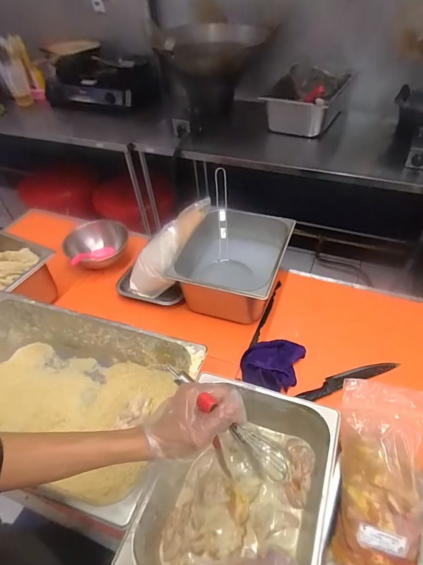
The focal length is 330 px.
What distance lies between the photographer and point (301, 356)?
0.78m

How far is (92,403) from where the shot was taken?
747 mm

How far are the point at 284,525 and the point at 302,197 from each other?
1.52 m

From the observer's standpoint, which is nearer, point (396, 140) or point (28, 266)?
point (28, 266)

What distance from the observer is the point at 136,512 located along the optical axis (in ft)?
1.51

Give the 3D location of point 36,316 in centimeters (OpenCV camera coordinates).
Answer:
(-40.2, 9.0, 81.0)

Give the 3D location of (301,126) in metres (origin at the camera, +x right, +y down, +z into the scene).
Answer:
(0.426, -0.695, 1.586)

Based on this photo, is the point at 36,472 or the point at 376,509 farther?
the point at 376,509

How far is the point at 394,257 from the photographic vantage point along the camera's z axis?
2.05m

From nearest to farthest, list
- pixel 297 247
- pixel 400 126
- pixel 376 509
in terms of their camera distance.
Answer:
pixel 376 509, pixel 400 126, pixel 297 247

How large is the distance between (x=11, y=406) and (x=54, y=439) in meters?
0.46

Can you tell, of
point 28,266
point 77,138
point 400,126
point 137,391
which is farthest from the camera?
point 77,138

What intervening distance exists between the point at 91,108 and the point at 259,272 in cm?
149.2

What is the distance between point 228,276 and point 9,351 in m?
0.59

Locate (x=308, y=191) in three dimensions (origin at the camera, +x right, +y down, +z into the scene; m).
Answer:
(0.486, -0.423, 1.648)

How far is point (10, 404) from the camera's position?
77.5cm

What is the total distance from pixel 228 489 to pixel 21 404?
0.52m

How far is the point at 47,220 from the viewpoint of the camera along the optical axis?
126.9cm

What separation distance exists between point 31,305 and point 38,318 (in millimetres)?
33

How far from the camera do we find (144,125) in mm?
1816

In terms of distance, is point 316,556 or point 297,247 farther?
point 297,247

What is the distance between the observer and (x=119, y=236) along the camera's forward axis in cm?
115.2

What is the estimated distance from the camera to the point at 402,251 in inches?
78.80
